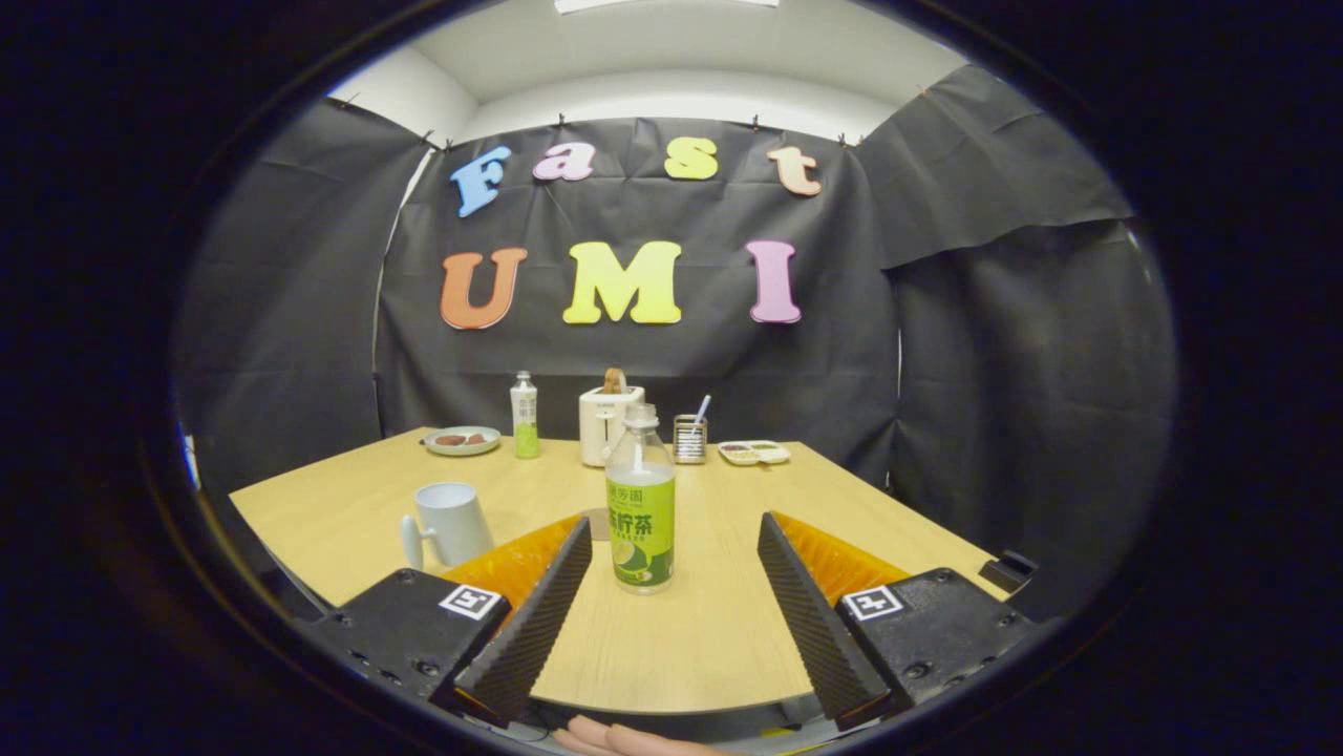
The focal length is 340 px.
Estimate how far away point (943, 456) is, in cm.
73.9
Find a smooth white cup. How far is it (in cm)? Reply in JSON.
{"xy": [453, 523], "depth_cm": 25.2}
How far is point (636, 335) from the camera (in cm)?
94.5
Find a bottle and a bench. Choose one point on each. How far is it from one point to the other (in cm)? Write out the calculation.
Bottle: at (640, 503), depth ≈ 26.2 cm
Bench: at (712, 618), depth ≈ 23.0 cm
Gap across the image ≈ 14.2 cm
Depth gap = 26.2 - 23.0 = 3.2 cm
Straight-line distance = √(gap across the image² + depth gap²) = √(14.2² + 3.2²) = 14.6 cm
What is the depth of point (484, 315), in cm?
89.3
